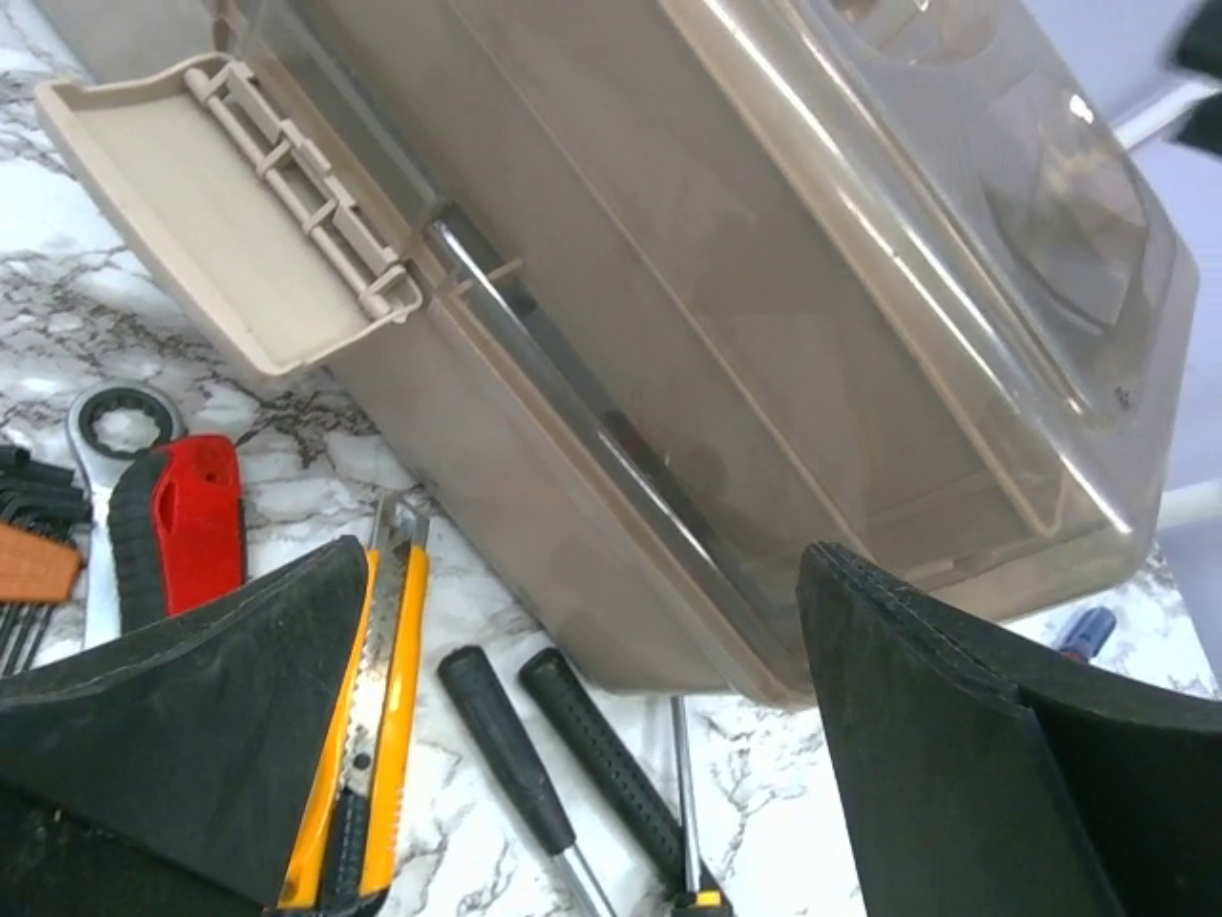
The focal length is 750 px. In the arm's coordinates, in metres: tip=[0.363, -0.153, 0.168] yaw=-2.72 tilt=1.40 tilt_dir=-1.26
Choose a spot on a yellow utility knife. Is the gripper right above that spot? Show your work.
Yellow utility knife: at (340, 864)
Where the gripper would land: (377, 683)
Gap right in the picture ≈ -0.004 m
Gap up in the picture ≈ -0.054 m
Picture right, in the arm's axes = (cos(yaw), sin(yaw)) = (cos(-2.72), sin(-2.72)) = (-0.912, -0.409)
Picture up, in the arm's axes = (-sin(yaw), cos(yaw)) = (0.409, -0.912)
Move = gap right · picture right + gap up · picture up = -0.004 · (-0.912, -0.409) + (-0.054) · (0.409, -0.912) = (-0.018, 0.051) m
Goal = tip + move = (0.363, -0.153) + (-0.018, 0.051) = (0.345, -0.102) m
Length of the move = √((-0.018)² + 0.051²) = 0.054 m
Lined up (within 0.02 m)? 0.054 ≥ 0.02, so no
